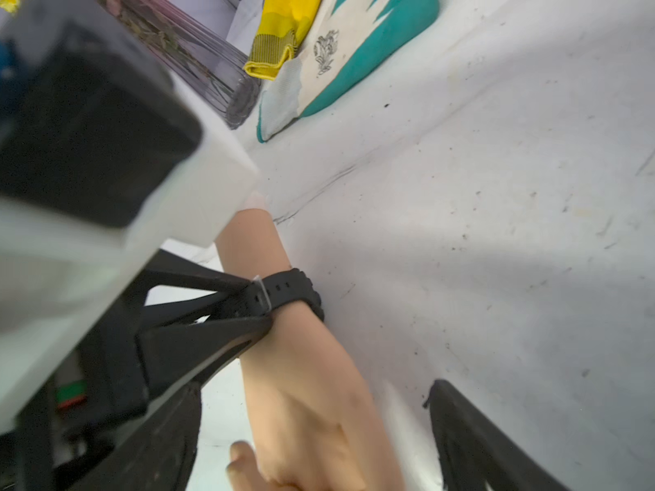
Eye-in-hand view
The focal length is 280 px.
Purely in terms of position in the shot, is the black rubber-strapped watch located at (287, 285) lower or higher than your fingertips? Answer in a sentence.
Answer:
The black rubber-strapped watch located at (287, 285) is higher in the shot.
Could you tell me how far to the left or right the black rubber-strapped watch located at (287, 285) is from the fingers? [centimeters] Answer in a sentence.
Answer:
The left/right displacement of the black rubber-strapped watch located at (287, 285) relative to the tool tip is 1.6 centimeters to the left.
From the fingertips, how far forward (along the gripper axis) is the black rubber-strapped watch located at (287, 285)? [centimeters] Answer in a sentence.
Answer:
For the fingertips to be even with the black rubber-strapped watch located at (287, 285), the arm must advance 7.6 centimeters.
